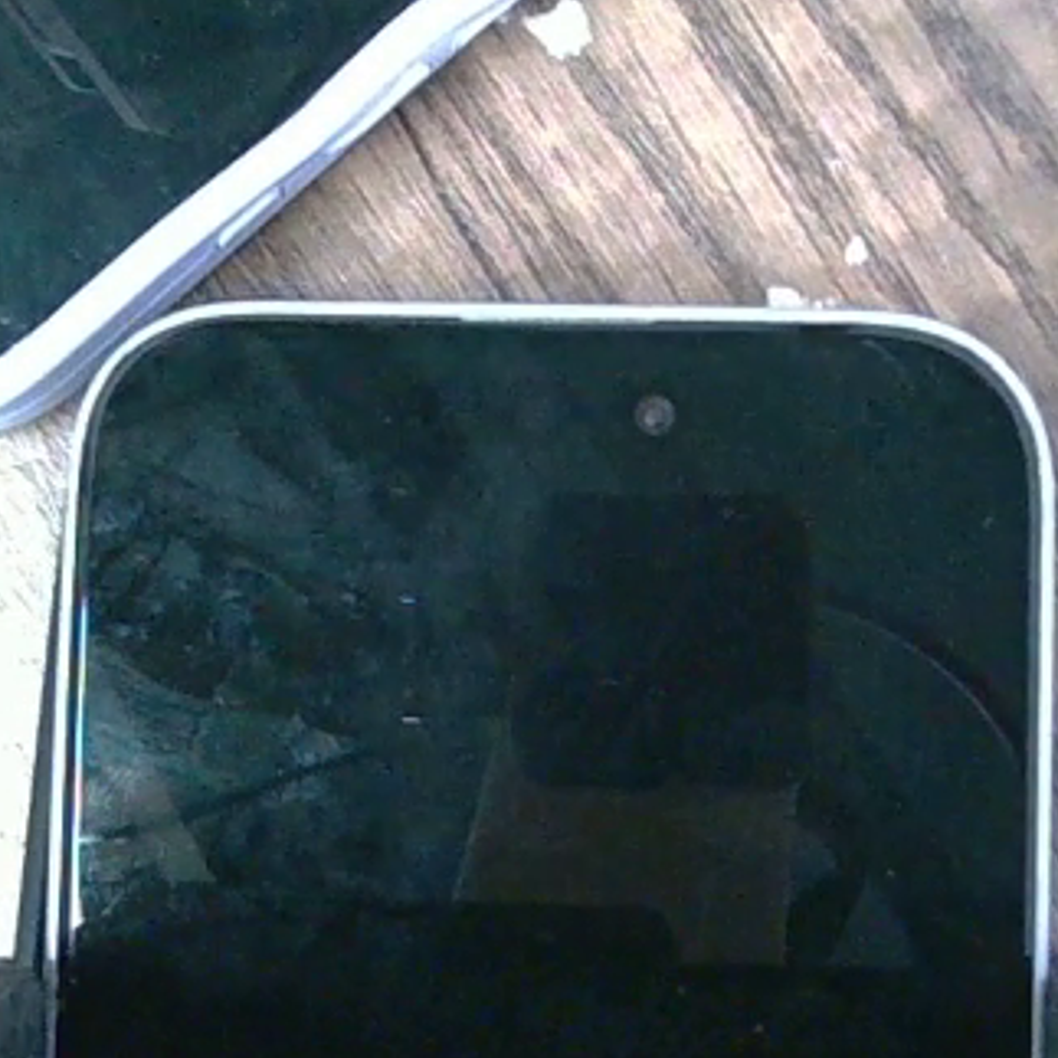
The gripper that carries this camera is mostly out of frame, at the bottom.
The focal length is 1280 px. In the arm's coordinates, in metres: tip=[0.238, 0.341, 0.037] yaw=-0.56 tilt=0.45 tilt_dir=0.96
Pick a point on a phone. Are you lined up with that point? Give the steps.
Phone: pixel (538, 781)
Going straight down, the gripper lands at: (535, 1041)
Error right in the picture: about 0.000 m
Error up in the picture: about 0.020 m
Picture right, in the arm's axes = (cos(yaw), sin(yaw)) = (cos(-0.56), sin(-0.56)) = (0.847, -0.531)
Picture up, in the arm's axes = (-sin(yaw), cos(yaw)) = (0.531, 0.847)
Move = error right * picture right + error up * picture up = 0.000 * (0.847, -0.531) + 0.020 * (0.531, 0.847) = (0.011, 0.017) m
Target = tip + move = (0.238, 0.341) + (0.011, 0.017) = (0.249, 0.358) m
Length of the move = sqrt(0.011^2 + 0.017^2) = 0.02025 m
Lined up (within 0.02 m)? 0.02025 >= 0.02, so no
